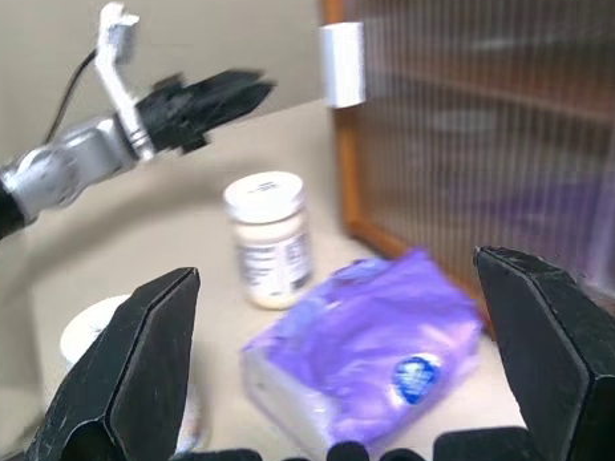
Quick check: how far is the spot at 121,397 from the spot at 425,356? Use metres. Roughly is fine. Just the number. 0.23
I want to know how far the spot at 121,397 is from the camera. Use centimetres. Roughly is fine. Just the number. 7
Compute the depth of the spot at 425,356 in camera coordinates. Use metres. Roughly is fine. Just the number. 0.28
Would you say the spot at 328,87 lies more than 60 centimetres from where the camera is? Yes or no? no
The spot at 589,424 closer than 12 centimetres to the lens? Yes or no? yes
